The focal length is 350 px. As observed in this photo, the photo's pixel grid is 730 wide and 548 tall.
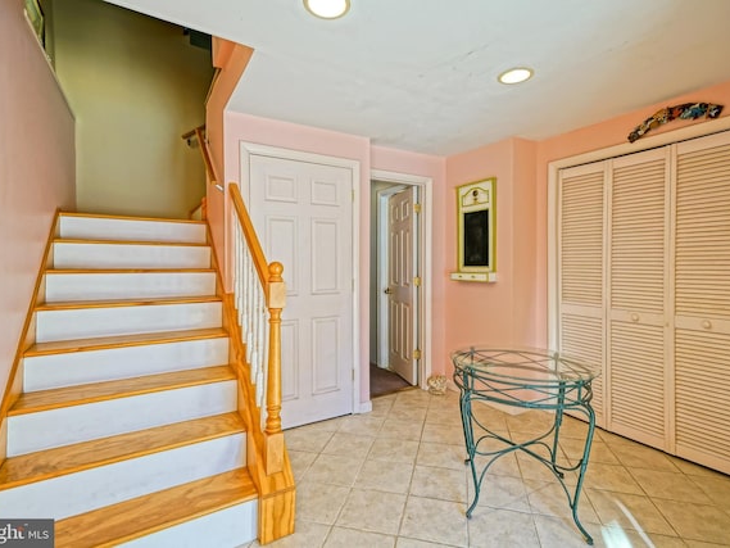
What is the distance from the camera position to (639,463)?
2.08 m

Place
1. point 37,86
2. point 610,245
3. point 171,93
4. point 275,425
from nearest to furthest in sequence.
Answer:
point 275,425 < point 37,86 < point 610,245 < point 171,93

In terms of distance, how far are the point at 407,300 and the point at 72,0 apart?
4.29 metres

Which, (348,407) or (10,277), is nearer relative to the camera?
(10,277)

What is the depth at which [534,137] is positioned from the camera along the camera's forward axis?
284 cm

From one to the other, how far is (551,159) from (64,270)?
3.56 meters

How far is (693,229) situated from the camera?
206 centimetres

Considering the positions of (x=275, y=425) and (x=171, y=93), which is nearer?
(x=275, y=425)

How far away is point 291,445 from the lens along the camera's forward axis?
2361 mm

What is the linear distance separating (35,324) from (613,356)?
3586mm

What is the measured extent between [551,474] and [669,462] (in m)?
0.80

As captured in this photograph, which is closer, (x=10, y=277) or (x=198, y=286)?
(x=10, y=277)

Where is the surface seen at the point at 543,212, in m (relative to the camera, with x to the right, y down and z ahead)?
(1.51, -0.52, 2.91)

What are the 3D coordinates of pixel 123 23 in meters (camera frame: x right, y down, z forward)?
(-2.41, -2.50, 3.58)

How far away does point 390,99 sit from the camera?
7.14ft

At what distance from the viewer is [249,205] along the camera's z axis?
98.0 inches

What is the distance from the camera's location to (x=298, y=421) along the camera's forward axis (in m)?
2.66

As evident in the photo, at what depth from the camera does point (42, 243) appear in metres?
2.13

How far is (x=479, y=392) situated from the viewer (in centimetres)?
166

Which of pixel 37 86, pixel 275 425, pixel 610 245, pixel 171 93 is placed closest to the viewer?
pixel 275 425

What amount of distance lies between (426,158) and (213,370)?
2.58m

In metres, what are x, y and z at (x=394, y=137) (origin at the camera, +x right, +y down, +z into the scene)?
(0.25, -1.12, 2.88)

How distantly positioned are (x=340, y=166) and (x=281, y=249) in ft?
2.69
